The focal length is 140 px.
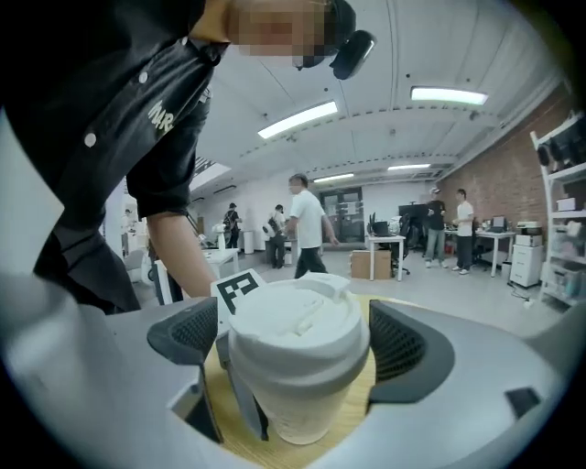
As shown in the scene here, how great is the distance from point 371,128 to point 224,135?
116.61 inches

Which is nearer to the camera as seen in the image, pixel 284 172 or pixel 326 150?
pixel 326 150

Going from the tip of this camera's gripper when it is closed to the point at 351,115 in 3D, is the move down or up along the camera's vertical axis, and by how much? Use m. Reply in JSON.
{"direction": "up", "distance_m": 2.109}

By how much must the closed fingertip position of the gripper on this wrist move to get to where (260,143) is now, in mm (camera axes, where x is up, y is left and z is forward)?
(2051, 680, 2679)

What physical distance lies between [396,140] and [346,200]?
317.3 cm

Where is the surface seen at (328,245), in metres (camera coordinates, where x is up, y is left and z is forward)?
(-0.607, -1.696, 6.144)

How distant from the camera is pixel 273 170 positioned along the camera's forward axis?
427.3cm

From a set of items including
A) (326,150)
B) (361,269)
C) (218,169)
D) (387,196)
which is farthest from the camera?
(387,196)

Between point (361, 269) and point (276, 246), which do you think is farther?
point (276, 246)

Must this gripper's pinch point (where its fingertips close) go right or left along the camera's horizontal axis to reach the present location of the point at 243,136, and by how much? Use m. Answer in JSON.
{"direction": "left", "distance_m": 0.989}

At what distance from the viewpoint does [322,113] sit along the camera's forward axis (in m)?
1.497

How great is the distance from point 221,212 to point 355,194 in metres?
5.614

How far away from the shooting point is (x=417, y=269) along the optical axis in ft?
7.741

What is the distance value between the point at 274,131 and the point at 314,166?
250.0 cm

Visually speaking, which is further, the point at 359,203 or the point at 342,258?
the point at 359,203

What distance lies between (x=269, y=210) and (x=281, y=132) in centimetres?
242.4

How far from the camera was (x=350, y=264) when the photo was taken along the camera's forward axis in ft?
11.469

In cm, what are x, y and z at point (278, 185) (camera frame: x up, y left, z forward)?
(147.3, 38.5, 427.2)

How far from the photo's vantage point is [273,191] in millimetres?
4356

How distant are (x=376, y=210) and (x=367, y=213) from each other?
1.243 ft

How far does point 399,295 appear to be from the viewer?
162.4cm

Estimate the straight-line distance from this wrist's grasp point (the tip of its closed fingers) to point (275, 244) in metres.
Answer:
3.565

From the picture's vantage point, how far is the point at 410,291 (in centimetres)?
163.6

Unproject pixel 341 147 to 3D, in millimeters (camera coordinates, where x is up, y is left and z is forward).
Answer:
(2074, -1250, 2970)

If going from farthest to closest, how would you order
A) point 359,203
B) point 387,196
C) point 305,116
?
point 359,203, point 387,196, point 305,116

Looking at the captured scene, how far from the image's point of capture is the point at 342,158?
11.768 feet

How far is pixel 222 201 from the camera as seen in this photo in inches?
209.93
